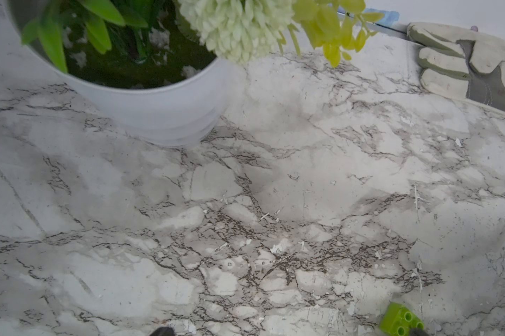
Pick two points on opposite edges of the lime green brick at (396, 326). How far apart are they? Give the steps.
True span ≈ 3.2 cm
Edges: (389, 335), (410, 311)
Apparent span = √((410 - 389)² + (335 - 311)²) = 32 px
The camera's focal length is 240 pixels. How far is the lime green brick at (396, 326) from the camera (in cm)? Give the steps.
Depth = focal length · true span / apparent span = 240 · 3.2 / 32 = 24.0 cm
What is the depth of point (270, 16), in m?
0.118
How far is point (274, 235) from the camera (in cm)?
25.1
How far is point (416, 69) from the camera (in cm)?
34.3
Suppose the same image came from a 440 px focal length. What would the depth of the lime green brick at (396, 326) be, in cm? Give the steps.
Depth = focal length · true span / apparent span = 440 · 3.2 / 32 = 44.0 cm
